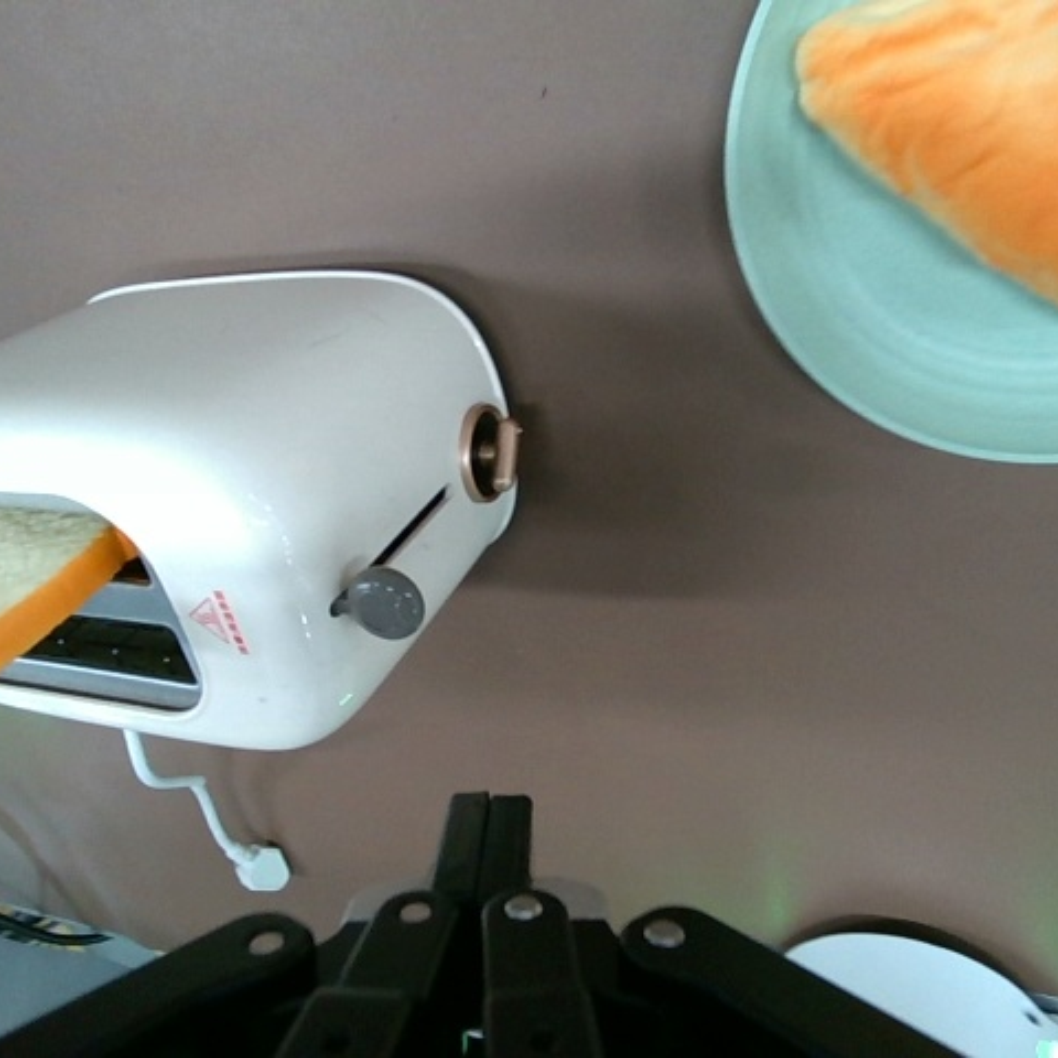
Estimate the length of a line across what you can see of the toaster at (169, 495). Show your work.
Physical span ≈ 21.0 cm
Edges: (21, 708), (325, 272)
Apparent span = √((325 - 21)² + (708 - 272)²) = 532 px
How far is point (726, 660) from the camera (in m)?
0.408
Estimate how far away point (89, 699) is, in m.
0.314
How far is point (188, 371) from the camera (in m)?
0.276
